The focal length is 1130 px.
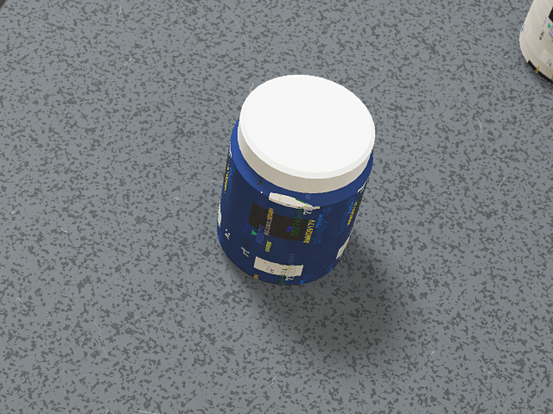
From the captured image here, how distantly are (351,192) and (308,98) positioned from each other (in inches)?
1.98

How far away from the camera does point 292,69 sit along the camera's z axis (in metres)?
0.688

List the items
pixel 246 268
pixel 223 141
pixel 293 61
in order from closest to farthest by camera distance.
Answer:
pixel 246 268
pixel 223 141
pixel 293 61

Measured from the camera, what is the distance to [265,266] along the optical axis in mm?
575

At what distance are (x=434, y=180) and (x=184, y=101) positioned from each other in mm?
152

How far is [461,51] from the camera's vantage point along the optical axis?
0.719m

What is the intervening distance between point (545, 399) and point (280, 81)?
20.9 centimetres

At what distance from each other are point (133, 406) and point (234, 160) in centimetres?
12.7

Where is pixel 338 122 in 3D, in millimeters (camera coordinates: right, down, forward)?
(29, -40, 540)

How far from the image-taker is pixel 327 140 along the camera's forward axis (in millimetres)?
532

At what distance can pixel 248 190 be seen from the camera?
539mm

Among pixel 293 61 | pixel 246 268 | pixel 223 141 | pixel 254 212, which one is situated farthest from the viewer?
pixel 293 61

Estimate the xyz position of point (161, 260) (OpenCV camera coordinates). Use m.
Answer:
(-0.060, 0.028, 0.592)

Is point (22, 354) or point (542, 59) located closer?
point (22, 354)

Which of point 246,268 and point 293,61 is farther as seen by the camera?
point 293,61

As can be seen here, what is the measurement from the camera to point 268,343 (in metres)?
0.571

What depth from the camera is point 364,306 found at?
59.2 cm

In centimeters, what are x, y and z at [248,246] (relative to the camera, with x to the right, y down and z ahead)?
(-1.4, 2.0, 56.9)

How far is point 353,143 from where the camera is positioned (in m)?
0.533

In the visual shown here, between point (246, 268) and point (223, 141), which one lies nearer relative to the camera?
point (246, 268)

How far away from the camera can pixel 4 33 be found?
673 millimetres

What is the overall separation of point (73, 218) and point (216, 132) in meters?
0.101
